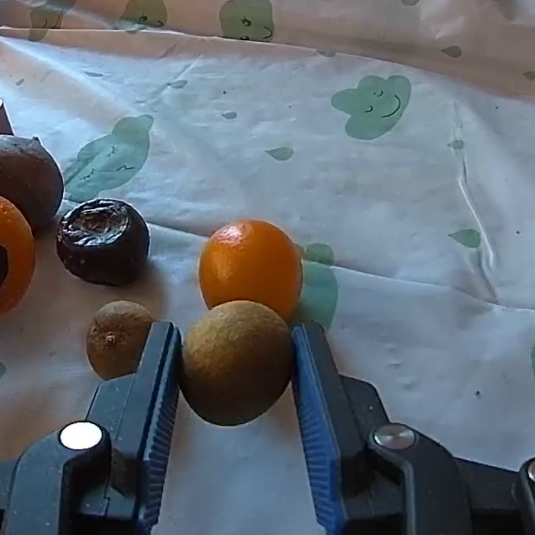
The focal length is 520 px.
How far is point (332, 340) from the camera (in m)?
0.169
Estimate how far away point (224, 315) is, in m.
0.114
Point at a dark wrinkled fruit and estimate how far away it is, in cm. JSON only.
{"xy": [101, 236], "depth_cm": 19.1}
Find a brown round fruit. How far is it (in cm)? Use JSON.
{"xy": [236, 350], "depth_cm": 10.6}
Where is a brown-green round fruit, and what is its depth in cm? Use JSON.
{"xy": [120, 327], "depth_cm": 15.5}
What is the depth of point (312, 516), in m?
0.122
